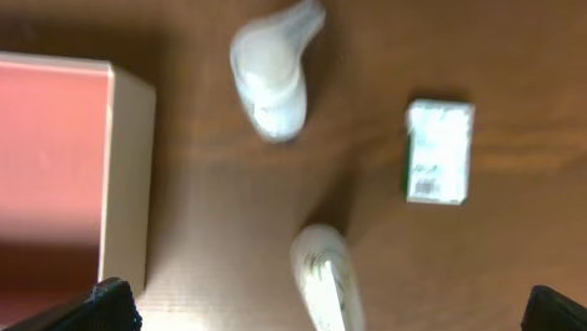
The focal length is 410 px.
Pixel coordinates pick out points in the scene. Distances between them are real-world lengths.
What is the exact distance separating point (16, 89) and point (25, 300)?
18.6 centimetres

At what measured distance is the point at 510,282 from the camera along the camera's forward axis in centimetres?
38.5

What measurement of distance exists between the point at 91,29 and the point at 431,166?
0.330m

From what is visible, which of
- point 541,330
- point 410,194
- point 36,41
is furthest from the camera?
point 36,41

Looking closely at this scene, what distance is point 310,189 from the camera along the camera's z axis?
1.255 ft

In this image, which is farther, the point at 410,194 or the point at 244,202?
the point at 244,202

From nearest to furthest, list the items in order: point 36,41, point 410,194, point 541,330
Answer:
point 541,330 → point 410,194 → point 36,41

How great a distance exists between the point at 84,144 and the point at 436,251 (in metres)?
0.343

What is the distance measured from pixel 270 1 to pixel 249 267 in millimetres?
249

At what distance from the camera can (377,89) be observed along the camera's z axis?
381 mm

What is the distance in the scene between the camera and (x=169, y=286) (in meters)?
0.383

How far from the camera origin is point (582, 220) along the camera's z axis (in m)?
0.384

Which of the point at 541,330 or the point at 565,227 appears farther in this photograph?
the point at 565,227

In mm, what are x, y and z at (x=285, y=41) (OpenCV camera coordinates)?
(-4, -66, 216)

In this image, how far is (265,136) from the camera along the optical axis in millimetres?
381

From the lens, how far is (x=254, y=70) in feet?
0.721

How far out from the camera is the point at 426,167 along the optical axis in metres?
0.354

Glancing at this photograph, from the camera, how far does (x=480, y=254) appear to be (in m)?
0.384

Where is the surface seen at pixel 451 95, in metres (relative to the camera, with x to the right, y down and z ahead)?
(0.153, -0.068, 0.381)

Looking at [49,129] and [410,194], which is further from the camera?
[49,129]

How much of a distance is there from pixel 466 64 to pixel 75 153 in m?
0.374

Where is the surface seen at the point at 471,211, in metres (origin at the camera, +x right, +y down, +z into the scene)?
(0.174, 0.045, 0.383)

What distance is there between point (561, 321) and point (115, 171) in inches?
11.41
